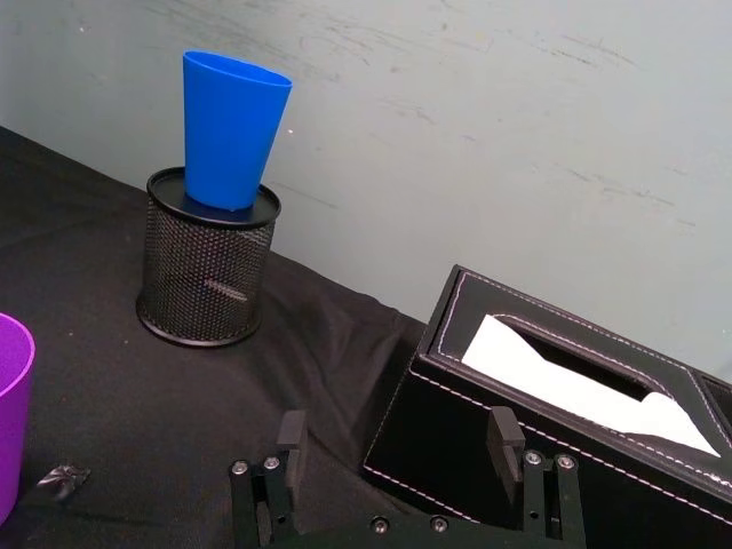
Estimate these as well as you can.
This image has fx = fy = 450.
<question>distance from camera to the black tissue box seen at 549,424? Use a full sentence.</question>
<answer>The camera sees the black tissue box seen at 549,424 at a depth of 0.202 metres.</answer>
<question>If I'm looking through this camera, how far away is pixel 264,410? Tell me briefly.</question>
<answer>Measured from the camera, pixel 264,410 is 0.277 metres away.</answer>
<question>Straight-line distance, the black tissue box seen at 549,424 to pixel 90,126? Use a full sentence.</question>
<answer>The vector from the black tissue box seen at 549,424 to pixel 90,126 has a length of 0.933 metres.</answer>
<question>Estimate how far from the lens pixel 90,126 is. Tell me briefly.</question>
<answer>Pixel 90,126 has a depth from the camera of 0.832 metres.</answer>
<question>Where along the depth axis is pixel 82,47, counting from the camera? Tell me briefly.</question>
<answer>Pixel 82,47 has a depth from the camera of 0.771 metres.</answer>
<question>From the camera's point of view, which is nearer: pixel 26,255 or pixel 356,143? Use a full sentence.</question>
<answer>Of pixel 26,255 and pixel 356,143, nearest the camera position is pixel 26,255.</answer>
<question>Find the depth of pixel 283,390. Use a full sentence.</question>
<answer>From where the picture was taken, pixel 283,390 is about 0.295 metres away.</answer>
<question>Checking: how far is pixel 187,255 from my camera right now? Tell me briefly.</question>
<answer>Measured from the camera, pixel 187,255 is 0.271 metres away.</answer>
